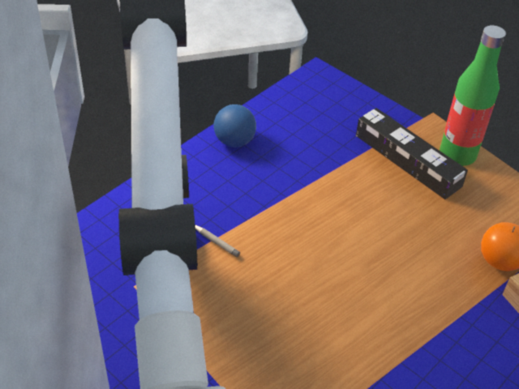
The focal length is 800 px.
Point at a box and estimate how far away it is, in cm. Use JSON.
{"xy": [411, 153], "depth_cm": 121.4}
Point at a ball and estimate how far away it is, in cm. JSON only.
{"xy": [234, 126], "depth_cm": 121.7}
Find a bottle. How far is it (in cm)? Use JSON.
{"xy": [473, 100], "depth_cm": 116.2}
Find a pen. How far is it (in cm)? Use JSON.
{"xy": [218, 241], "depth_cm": 111.7}
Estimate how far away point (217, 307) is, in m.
1.050
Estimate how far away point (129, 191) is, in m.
1.190
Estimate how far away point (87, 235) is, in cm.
112.8
